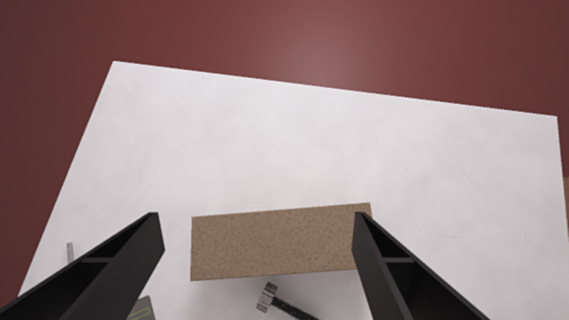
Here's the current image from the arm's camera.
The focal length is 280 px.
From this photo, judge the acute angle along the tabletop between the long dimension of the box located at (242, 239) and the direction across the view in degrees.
4
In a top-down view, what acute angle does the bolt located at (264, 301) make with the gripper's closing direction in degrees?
26
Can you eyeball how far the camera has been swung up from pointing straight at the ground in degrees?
17
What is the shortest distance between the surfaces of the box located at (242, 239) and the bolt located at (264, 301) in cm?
1
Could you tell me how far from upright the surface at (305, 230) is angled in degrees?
90
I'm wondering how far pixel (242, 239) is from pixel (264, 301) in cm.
7
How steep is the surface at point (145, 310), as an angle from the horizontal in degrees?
0
